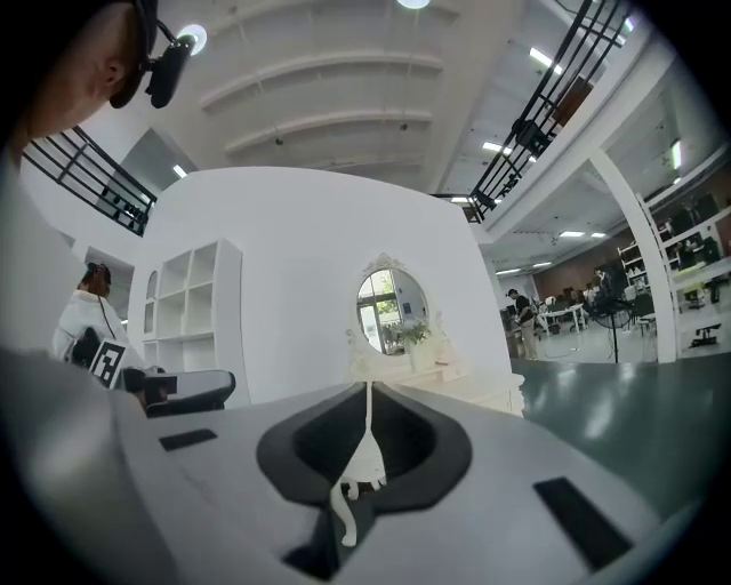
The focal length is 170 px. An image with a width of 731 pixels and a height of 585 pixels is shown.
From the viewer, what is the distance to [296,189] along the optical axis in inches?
50.78

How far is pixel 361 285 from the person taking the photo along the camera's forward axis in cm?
109.2

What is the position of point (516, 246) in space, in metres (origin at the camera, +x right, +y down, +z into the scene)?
(3.407, -1.130, 3.113)

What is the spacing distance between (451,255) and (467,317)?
1.514 feet

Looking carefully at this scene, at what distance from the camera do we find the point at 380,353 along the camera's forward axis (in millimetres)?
1019

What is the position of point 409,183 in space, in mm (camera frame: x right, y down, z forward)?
(1327, -3544, 4776)

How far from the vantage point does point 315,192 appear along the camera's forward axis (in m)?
1.281

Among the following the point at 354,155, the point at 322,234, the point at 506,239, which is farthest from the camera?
the point at 354,155

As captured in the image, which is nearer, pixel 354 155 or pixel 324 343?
pixel 324 343

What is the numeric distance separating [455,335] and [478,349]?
209 millimetres

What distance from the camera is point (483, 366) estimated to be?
1.008 m

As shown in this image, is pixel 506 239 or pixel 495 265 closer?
pixel 506 239

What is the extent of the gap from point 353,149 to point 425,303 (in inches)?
184.92

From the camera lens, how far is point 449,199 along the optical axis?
332.7cm

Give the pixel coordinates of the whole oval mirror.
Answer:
(390, 306)

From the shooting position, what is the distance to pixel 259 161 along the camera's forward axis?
10.924ft

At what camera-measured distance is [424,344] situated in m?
1.018

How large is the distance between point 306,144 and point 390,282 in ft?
14.824
